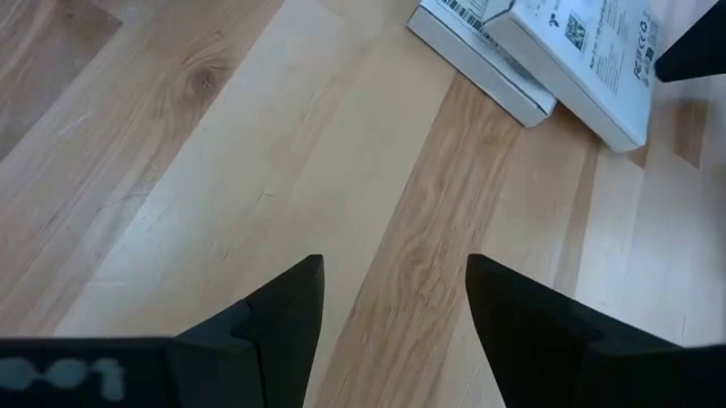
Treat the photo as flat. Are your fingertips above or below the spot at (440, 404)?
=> above
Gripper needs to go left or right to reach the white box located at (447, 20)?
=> right
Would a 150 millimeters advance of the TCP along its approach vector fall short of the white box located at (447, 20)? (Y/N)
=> N
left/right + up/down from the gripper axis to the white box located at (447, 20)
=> right 28 millimeters, then up 80 millimeters
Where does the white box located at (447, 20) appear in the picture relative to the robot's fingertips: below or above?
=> above
